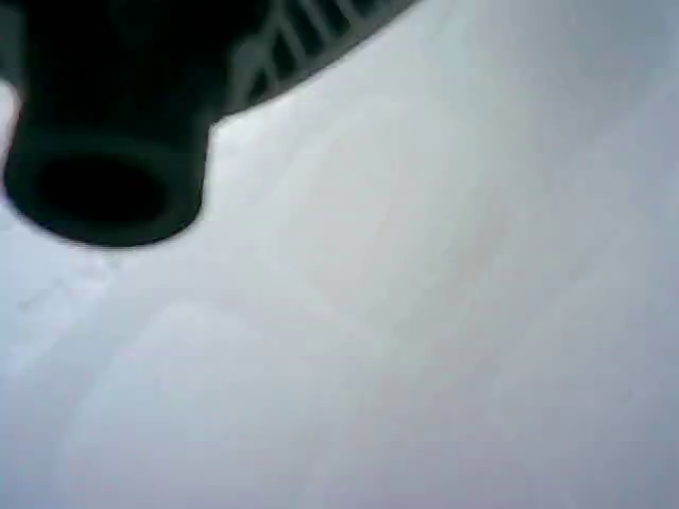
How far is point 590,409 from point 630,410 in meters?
0.026

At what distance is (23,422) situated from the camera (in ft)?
0.826

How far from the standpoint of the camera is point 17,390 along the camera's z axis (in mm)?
250

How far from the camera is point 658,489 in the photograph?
0.297 metres

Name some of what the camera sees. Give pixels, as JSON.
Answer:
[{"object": "black sleeve", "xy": [106, 191]}]

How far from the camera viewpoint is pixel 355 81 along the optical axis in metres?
0.251

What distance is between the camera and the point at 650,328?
285 mm

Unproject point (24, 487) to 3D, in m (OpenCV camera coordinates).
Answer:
(-0.175, 0.125, 0.255)

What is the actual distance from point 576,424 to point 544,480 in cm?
3.9

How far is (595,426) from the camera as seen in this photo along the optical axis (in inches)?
11.34

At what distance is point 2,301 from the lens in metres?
0.245

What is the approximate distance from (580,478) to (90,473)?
0.282m

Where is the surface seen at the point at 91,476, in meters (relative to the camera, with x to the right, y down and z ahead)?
(-0.140, 0.120, 0.259)

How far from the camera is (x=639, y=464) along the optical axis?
0.965ft
